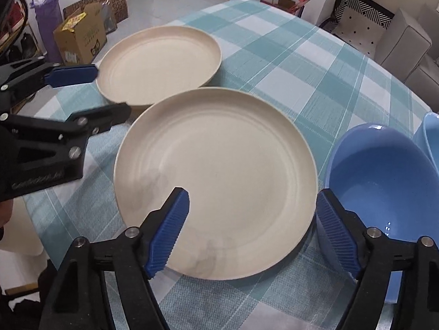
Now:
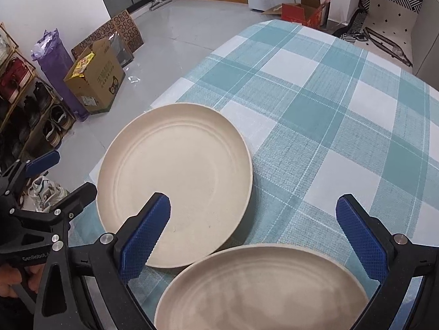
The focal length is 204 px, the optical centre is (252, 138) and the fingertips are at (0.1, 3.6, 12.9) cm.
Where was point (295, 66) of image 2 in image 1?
[261, 25]
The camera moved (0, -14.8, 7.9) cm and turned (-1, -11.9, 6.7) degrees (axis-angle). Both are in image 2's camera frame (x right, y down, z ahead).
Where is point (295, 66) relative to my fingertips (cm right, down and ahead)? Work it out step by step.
Match in image 1: (261, 25)
Lens distortion: too large to triangulate
Estimated depth ≈ 31.5 cm
Right of the camera ≈ 7.0 cm
Down from the camera ≈ -11.8 cm
From the fingertips = (right, down, depth) - fingertips = (7.0, -11.8, 31.5) - (0.1, 3.6, 12.9) = (6.9, -15.4, 18.6) cm
Between the fingers? no
